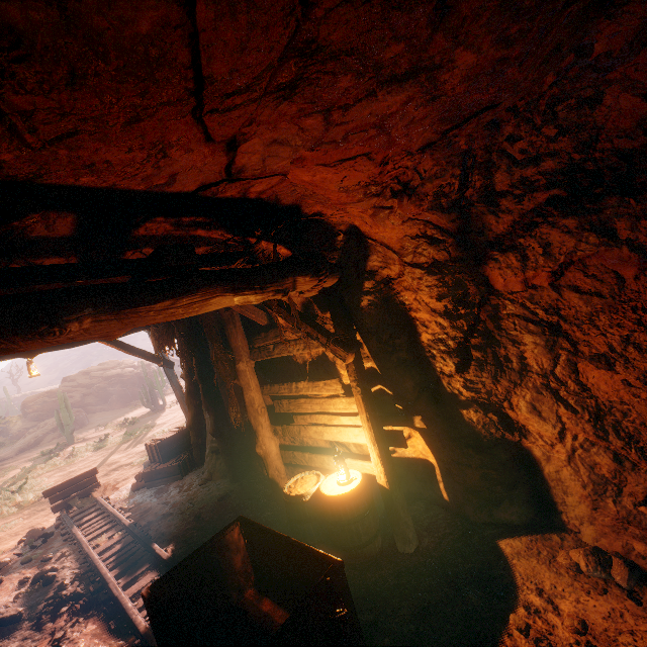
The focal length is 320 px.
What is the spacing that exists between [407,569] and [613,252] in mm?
4144

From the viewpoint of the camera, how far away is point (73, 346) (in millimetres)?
6117

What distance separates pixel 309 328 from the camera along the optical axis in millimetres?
4375

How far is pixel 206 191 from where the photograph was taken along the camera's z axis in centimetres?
248

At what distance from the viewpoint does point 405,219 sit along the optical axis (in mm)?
3098

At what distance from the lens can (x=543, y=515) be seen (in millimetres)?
4004

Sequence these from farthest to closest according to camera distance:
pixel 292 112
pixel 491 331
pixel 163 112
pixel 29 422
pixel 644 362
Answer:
pixel 29 422, pixel 491 331, pixel 644 362, pixel 292 112, pixel 163 112

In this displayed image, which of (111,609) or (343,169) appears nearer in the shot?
(343,169)

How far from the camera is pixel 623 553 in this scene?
3328 mm

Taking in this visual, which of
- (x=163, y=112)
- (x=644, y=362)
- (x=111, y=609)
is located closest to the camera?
(x=163, y=112)

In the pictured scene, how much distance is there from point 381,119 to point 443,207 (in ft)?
4.15

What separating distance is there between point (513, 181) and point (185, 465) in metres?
9.49

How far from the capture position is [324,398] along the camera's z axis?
514 cm

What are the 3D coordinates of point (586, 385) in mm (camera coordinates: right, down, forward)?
(2576, 608, 3164)

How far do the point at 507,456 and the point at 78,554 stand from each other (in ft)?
26.1

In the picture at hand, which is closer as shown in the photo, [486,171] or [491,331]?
[486,171]

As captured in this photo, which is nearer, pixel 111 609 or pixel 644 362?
pixel 644 362

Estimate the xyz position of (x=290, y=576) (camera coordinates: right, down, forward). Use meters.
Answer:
(-0.30, 2.35, 3.00)

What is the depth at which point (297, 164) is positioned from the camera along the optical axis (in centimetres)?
235

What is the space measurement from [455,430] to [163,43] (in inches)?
176

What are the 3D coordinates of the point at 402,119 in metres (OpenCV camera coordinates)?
(0.52, -1.34, 2.13)

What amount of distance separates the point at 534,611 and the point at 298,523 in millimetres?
2685

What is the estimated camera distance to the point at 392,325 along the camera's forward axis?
412 centimetres
